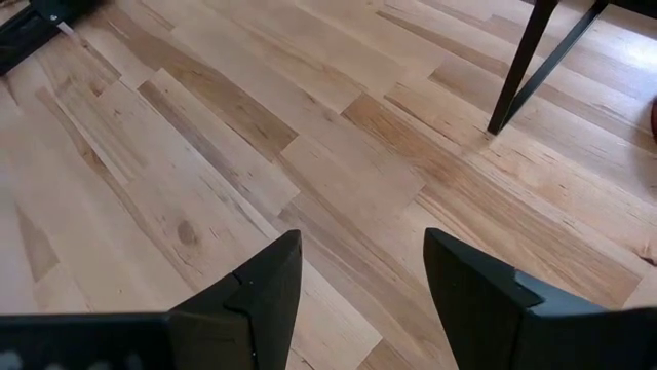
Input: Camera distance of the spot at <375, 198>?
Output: 31.8 cm
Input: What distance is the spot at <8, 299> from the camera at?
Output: 34.8 cm
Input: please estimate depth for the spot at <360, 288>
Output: 28.8 cm
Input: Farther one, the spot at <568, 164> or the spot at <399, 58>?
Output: The spot at <399, 58>
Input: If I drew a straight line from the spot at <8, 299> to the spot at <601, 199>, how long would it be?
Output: 58.4 cm
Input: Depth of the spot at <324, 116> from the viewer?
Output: 36.7 cm
